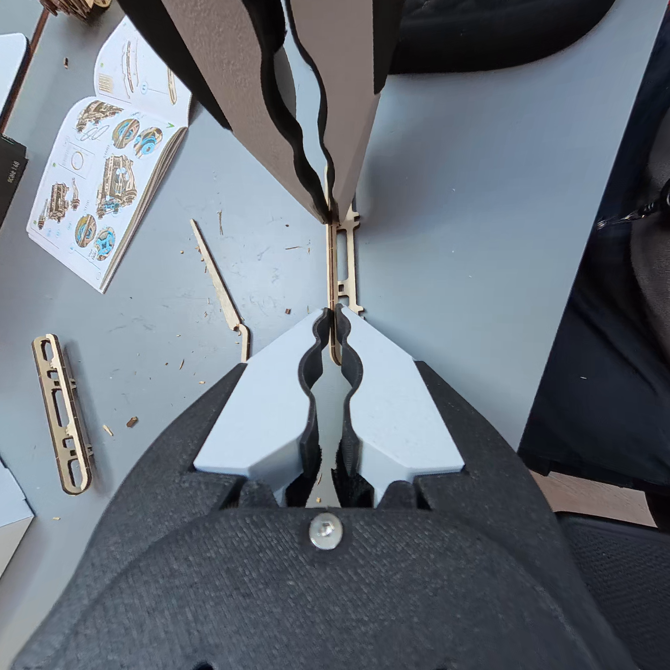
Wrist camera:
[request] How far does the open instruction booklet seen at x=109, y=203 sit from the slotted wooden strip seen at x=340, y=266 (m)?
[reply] My estimate is 0.219 metres.
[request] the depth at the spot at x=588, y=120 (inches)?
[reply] About 5.3 inches.
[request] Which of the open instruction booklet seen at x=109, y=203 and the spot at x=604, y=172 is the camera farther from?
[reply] I'd go with the open instruction booklet seen at x=109, y=203.
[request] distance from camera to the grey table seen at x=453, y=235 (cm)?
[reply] Approximately 14.8 centimetres.
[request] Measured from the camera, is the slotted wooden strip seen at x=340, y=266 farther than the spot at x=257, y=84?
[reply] Yes.
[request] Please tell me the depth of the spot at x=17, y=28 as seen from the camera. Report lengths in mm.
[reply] Its depth is about 356 millimetres.
